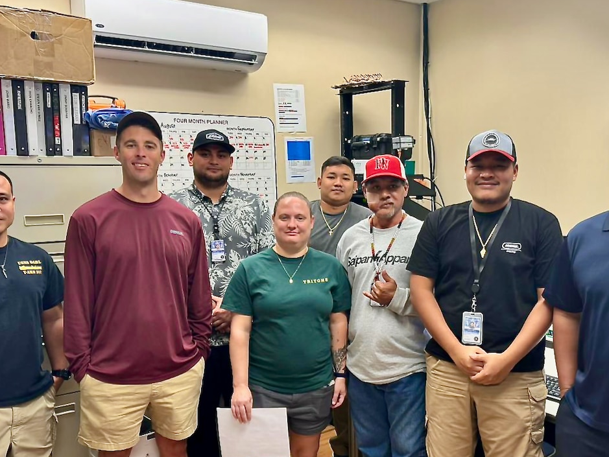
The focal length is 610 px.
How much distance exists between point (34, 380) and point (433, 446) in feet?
4.98

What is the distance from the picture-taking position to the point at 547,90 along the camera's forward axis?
4.13 m

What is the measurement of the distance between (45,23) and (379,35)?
2836 millimetres

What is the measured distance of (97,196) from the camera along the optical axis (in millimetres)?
2696

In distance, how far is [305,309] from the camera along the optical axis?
2.26m

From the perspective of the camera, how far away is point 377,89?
4334 mm

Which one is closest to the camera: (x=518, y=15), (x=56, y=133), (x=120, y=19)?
(x=56, y=133)

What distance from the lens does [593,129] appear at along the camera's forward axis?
3.87 m

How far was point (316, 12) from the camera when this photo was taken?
4.48 m

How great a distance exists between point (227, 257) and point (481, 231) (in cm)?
124

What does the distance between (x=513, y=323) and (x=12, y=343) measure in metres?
1.79

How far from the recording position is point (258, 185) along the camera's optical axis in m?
4.26

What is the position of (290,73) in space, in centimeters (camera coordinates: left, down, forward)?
(9, -109, 440)

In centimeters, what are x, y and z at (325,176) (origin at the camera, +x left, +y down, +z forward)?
(-11, -26, 312)

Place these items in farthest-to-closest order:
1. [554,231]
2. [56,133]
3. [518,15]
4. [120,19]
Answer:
[518,15], [120,19], [56,133], [554,231]

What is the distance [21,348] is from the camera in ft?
7.58

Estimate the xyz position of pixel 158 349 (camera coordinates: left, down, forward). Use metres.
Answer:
(0.52, 0.44, 2.24)

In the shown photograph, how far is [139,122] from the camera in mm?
2287

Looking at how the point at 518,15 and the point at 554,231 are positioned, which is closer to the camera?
the point at 554,231

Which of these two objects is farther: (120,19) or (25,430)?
(120,19)

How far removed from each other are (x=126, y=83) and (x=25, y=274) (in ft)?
5.84

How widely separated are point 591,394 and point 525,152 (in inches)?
115

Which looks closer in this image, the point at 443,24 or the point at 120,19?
the point at 120,19
